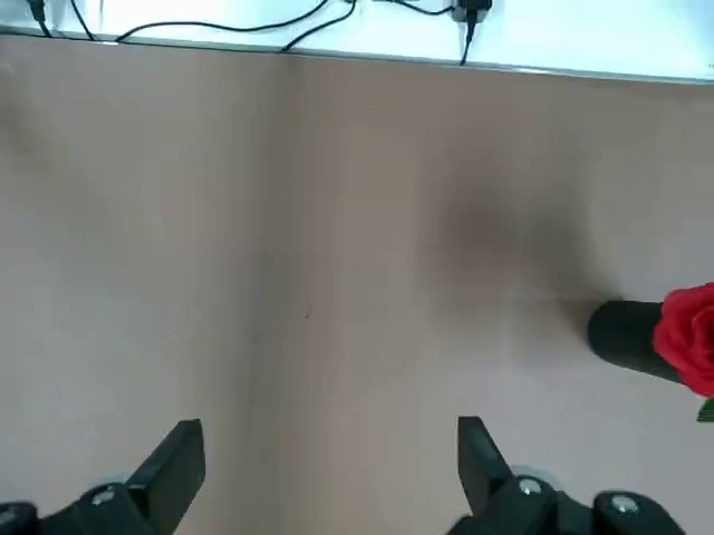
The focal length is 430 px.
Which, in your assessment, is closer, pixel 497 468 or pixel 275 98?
pixel 497 468

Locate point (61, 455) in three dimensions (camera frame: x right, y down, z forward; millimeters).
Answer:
(-419, 263, 605)

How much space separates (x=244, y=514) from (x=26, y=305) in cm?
43.2

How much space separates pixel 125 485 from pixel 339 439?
549mm

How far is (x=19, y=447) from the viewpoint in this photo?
23.74 inches

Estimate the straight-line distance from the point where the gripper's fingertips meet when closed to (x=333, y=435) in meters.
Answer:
0.502

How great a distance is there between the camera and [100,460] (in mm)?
607

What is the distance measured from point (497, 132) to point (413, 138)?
12.7 cm

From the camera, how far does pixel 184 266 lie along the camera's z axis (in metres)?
0.622

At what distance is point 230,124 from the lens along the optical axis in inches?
24.92

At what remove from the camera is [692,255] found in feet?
2.135

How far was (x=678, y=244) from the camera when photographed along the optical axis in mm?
651

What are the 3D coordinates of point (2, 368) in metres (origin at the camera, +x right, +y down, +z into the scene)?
(-0.503, 0.140, 0.607)

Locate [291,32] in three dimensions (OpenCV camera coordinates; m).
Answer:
(-0.101, -0.359, 0.650)

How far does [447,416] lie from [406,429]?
0.208 feet

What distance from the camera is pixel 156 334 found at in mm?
617

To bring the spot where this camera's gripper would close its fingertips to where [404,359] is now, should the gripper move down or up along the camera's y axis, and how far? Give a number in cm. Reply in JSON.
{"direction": "down", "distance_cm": 7.7}

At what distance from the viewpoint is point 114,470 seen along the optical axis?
1.991 ft

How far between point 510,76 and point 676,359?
0.481 meters

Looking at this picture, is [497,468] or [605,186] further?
[605,186]

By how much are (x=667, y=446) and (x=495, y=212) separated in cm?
43.3

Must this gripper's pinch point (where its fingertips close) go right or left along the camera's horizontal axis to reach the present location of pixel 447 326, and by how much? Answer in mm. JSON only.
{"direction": "right", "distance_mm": 140}

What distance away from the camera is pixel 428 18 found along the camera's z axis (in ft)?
2.163

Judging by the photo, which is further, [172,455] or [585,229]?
[585,229]

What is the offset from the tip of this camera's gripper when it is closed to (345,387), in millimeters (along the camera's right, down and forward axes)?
(-11, 116, 469)
